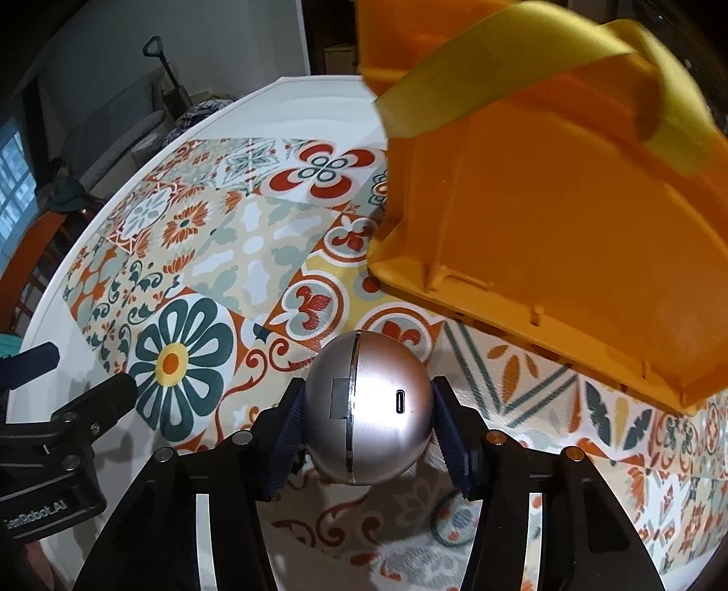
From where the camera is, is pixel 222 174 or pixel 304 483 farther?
pixel 222 174

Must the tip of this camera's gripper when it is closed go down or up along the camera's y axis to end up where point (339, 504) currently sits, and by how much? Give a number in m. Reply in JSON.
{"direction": "down", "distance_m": 0.054}

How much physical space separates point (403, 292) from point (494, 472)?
115 millimetres

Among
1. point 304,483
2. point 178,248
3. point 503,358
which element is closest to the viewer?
point 304,483

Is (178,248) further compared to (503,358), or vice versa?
(178,248)

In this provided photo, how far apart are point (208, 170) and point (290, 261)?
7.79 inches

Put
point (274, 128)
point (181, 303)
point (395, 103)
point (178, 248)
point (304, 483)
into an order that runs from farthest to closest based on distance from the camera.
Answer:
point (274, 128)
point (178, 248)
point (181, 303)
point (304, 483)
point (395, 103)

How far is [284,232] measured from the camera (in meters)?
0.190

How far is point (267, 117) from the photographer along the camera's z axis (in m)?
0.312

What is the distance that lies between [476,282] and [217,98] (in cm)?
135.8

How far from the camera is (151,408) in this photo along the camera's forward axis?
13.0 cm

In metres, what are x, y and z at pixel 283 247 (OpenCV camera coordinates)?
(-0.058, -0.045, 0.182)

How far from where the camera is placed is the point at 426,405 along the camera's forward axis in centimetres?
10.0

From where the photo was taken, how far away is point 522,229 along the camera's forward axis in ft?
0.309

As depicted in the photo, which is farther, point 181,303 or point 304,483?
point 181,303

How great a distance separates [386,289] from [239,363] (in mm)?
95

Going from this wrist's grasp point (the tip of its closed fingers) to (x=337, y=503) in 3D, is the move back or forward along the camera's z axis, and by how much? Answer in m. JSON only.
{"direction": "back", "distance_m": 0.020}

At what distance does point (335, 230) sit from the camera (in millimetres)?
187

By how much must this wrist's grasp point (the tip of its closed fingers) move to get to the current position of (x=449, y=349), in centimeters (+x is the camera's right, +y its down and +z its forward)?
(4.2, -1.7, 1.5)

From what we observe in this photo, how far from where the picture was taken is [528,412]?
12.5cm

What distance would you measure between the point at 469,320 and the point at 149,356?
0.683 feet

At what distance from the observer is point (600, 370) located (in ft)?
0.383

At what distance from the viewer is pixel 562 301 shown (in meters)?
0.116

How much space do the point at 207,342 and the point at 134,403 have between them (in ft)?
0.206

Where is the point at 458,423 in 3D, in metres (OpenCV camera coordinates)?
(0.029, 0.036, 0.082)

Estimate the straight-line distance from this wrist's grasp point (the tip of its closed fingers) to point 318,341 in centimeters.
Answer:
4.0

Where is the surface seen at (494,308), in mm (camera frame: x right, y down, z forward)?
(66, -2, 136)
